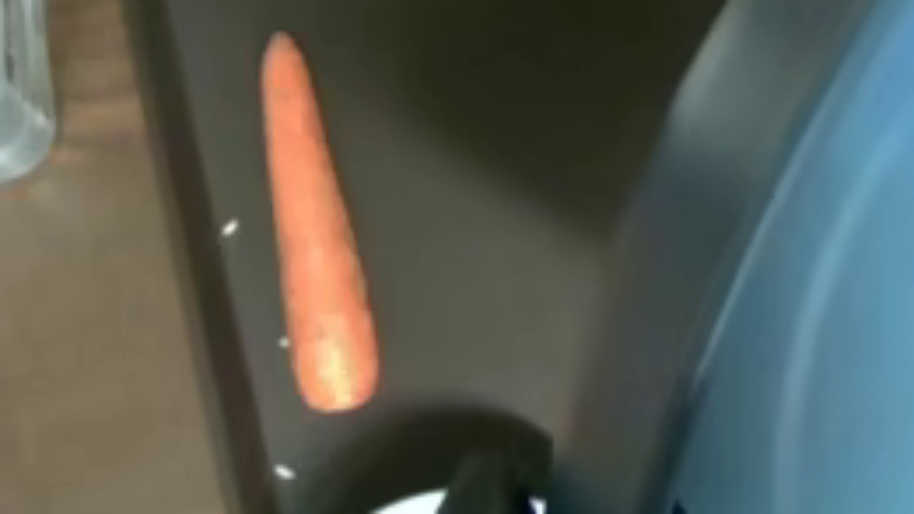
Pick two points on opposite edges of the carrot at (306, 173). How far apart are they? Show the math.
Real size ≈ 13.6 cm
Edge pixels: (285, 35), (343, 411)
Apparent size = √((343 − 285)² + (411 − 35)²) = 380 px
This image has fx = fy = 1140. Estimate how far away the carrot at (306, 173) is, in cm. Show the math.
Distance = focal length × real size ÷ apparent size = 1140 × 13.6 ÷ 380 = 40.8 cm
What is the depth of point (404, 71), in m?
0.429
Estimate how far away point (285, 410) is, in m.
0.388
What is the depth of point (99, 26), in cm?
42.6
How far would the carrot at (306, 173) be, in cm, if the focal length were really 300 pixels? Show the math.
Distance = focal length × real size ÷ apparent size = 300 × 13.6 ÷ 380 = 10.7 cm
